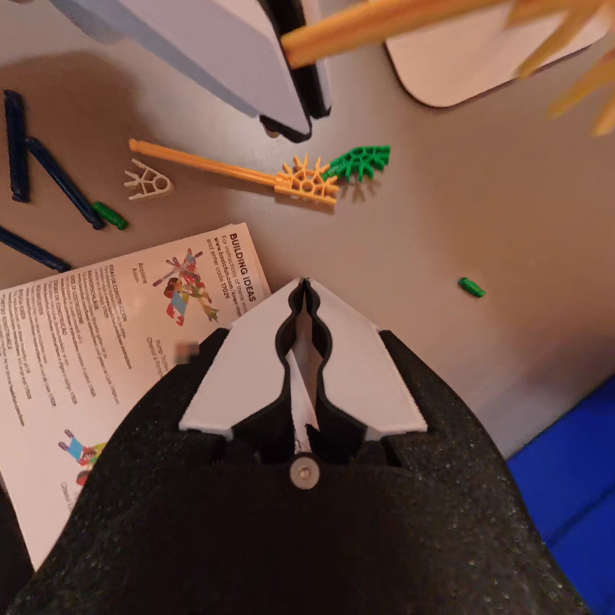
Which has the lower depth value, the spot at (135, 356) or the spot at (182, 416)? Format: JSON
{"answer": "spot at (182, 416)"}
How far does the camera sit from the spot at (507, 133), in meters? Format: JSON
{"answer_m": 0.174}
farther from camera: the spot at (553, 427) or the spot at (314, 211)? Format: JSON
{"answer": "spot at (553, 427)"}
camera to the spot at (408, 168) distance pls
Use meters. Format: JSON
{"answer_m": 0.167}
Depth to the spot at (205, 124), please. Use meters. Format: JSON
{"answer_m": 0.150}
